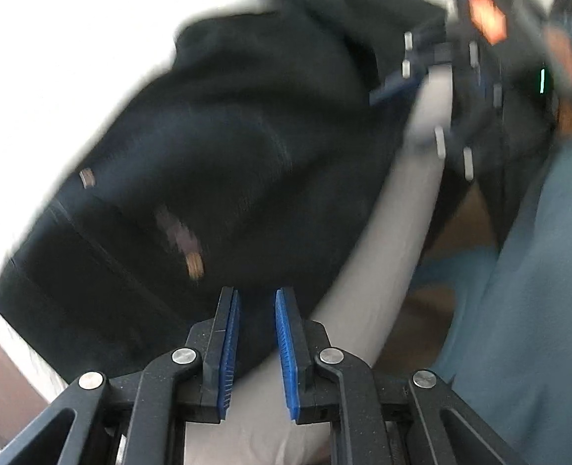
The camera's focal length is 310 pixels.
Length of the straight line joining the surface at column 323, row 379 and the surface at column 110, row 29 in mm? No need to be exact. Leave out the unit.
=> 626
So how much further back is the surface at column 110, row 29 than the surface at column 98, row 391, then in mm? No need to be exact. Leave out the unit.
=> 350
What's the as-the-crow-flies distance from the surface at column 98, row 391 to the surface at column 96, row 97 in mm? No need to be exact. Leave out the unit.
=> 414
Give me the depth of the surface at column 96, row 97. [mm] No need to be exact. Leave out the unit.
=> 333
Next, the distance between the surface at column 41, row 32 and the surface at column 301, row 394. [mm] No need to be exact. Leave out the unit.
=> 835
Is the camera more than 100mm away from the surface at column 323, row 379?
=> No.
